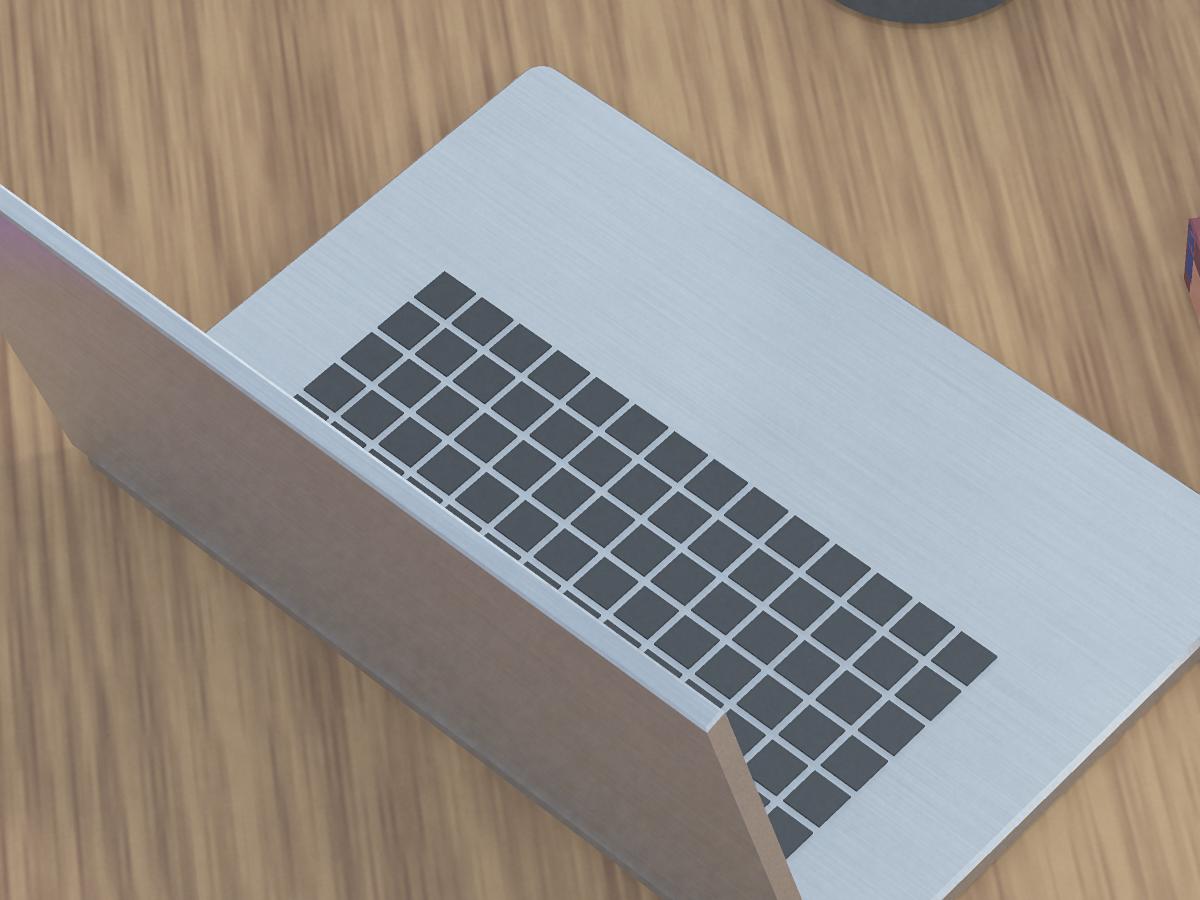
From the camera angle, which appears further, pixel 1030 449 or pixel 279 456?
pixel 1030 449

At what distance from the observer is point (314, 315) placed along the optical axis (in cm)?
168.7

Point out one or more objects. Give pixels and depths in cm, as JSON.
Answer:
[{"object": "laptop", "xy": [661, 486], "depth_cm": 163.0}]

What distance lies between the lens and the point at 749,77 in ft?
5.792

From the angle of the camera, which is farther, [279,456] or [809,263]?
[809,263]

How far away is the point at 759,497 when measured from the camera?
1625mm

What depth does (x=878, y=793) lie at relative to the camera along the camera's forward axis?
1548mm

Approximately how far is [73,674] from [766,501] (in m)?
0.249

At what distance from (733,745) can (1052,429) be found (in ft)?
1.134

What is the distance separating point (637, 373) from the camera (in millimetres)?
1663

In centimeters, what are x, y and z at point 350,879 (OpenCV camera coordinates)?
(-8.3, 14.4, 155.1)

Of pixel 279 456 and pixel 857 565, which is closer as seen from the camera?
pixel 279 456

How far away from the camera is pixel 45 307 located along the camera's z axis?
1.504m

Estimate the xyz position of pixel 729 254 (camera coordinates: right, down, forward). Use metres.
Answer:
(0.047, -0.072, 1.696)

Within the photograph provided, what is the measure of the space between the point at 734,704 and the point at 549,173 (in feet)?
0.823

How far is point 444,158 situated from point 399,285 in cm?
6.3

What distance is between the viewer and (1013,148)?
1.737m

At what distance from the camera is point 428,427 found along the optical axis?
1653mm
